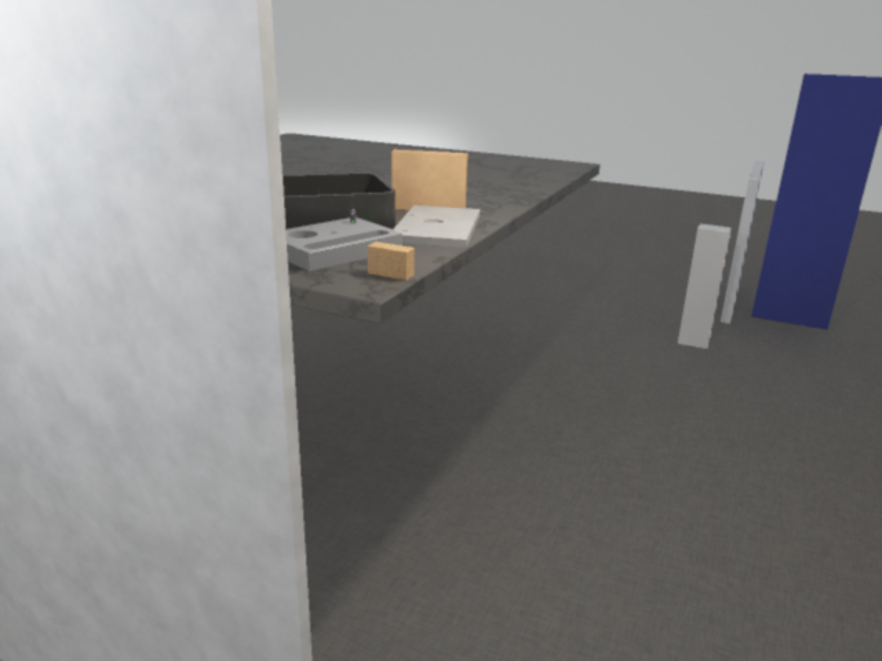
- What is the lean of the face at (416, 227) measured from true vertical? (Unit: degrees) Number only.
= 90
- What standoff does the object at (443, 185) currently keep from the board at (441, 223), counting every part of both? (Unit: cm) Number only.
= 1.5
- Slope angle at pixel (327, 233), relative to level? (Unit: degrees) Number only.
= 2
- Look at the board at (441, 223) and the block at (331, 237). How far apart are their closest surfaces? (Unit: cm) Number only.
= 1.1
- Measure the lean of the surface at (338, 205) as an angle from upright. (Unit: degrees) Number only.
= 0
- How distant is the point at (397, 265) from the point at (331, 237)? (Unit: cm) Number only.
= 15.3
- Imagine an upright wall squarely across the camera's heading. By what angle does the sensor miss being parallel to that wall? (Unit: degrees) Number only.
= 23
